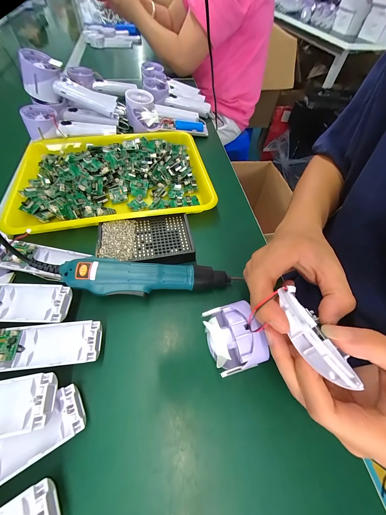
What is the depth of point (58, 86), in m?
0.41
